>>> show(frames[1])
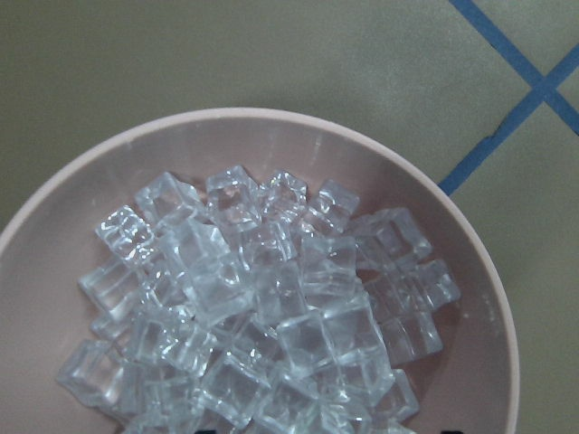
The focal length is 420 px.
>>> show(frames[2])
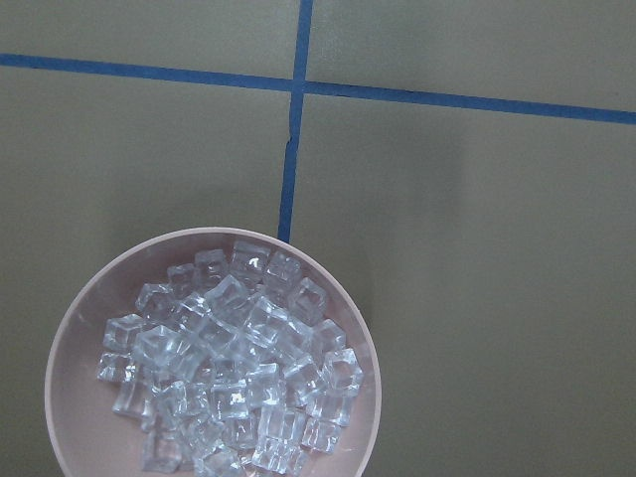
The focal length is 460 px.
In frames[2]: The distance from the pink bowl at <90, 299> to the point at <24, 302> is 132 mm.
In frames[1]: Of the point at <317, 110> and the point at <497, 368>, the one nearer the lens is the point at <497, 368>.
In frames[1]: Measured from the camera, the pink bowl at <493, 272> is 155 mm away.
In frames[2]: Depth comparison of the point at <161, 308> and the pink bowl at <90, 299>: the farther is the point at <161, 308>.
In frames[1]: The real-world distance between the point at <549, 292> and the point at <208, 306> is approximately 209 mm.
